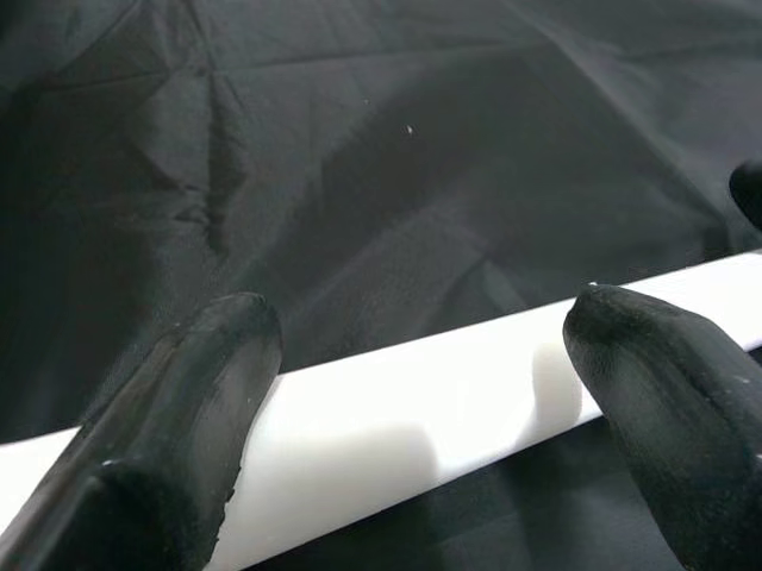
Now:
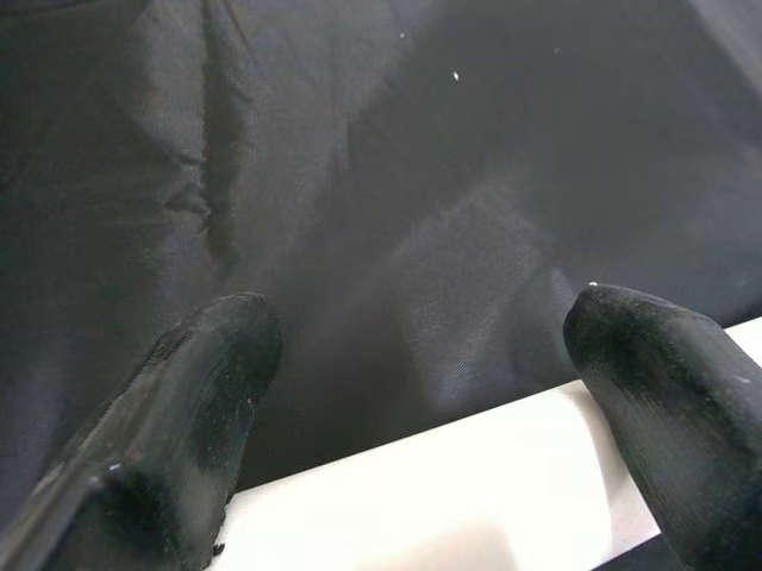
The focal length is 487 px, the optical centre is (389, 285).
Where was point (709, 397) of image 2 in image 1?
on the gripper
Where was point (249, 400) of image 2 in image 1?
on the gripper
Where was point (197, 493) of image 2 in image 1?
on the gripper
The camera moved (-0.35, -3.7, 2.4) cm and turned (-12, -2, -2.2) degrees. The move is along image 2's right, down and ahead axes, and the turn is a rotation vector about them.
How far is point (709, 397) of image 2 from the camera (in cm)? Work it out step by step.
Match in image 1: it moves with the camera, so can't triangulate
Estimated depth ≈ 6.1 cm
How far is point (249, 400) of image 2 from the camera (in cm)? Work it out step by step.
Match in image 1: it moves with the camera, so can't triangulate
Estimated depth ≈ 8.3 cm
